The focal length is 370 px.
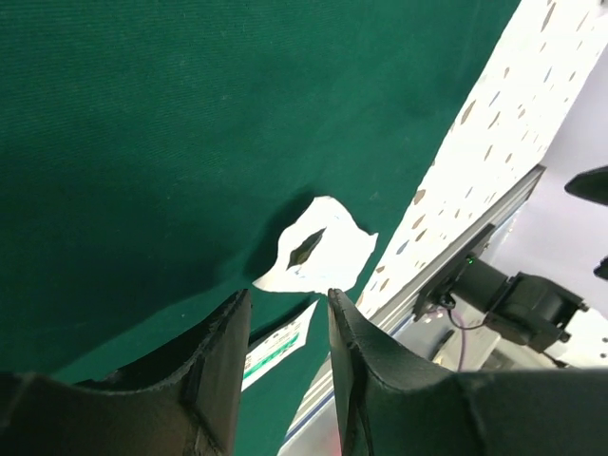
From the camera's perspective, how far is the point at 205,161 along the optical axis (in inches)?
4.65

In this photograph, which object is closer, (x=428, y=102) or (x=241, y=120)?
(x=241, y=120)

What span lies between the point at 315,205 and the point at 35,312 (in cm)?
10.5

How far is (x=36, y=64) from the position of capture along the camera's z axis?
0.075 metres

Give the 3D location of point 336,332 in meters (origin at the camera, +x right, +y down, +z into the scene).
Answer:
(0.008, 0.030, 0.110)

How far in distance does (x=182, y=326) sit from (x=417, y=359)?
10.8 centimetres

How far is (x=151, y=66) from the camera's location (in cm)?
9.1

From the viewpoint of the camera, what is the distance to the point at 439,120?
8.99 inches

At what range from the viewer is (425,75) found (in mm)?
189

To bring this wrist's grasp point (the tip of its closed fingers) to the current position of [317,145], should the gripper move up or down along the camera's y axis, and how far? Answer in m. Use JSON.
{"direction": "up", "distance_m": 0.060}

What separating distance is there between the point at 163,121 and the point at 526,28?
10.95 inches

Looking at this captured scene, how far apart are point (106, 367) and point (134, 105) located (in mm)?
97

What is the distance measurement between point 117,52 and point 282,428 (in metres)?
0.344

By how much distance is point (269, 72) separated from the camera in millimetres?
117

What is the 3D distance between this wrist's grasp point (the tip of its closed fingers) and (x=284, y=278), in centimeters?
2.5

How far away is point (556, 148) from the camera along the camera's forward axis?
2.090ft

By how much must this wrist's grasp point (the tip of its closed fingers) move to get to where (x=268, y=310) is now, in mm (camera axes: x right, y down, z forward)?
(-14, 18, 51)

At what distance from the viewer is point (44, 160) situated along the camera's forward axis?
84mm

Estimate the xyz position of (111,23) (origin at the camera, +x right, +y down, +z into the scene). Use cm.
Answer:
(-4.3, -4.5, 8.0)

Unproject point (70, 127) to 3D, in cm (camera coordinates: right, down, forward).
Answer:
(-5.6, -2.4, 8.5)

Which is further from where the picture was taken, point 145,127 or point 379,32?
point 379,32

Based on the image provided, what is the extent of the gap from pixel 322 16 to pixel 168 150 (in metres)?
0.067

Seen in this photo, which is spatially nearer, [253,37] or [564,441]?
[564,441]

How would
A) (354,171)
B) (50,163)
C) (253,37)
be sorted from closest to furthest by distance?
(50,163) < (253,37) < (354,171)

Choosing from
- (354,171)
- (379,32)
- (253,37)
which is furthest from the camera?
(354,171)

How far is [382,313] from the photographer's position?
40.3 centimetres

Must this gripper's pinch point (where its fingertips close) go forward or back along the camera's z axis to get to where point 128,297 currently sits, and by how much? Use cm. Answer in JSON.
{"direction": "back", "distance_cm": 2.4}
